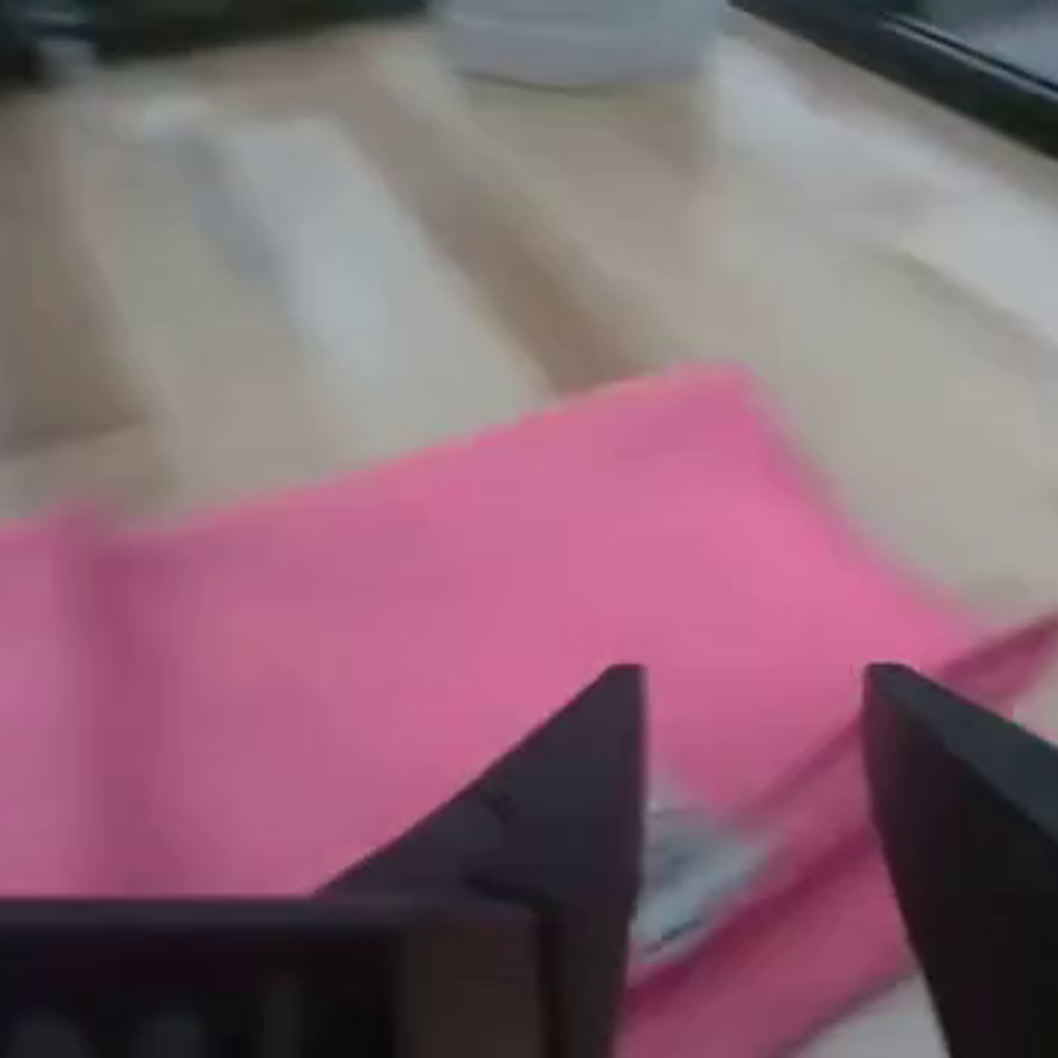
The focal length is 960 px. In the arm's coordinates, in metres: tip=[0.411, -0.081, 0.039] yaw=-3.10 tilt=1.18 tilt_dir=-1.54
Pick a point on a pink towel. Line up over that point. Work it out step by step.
Pink towel: at (154, 709)
Spot straight below the gripper: (729, 911)
Gap right in the picture ≈ -0.106 m
Gap up in the picture ≈ 0.041 m
Picture right, in the arm's axes = (cos(yaw), sin(yaw)) = (cos(-3.10), sin(-3.10)) = (-0.999, -0.042)
Picture up, in the arm's axes = (-sin(yaw), cos(yaw)) = (0.042, -0.999)
Move = gap right · picture right + gap up · picture up = -0.106 · (-0.999, -0.042) + 0.041 · (0.042, -0.999) = (0.108, -0.037) m
Goal = tip + move = (0.411, -0.081) + (0.108, -0.037) = (0.519, -0.118) m
Length of the move = √(0.108² + (-0.037)²) = 0.114 m
Already lined up (within 0.02 m)? 0.114 ≥ 0.02, so no
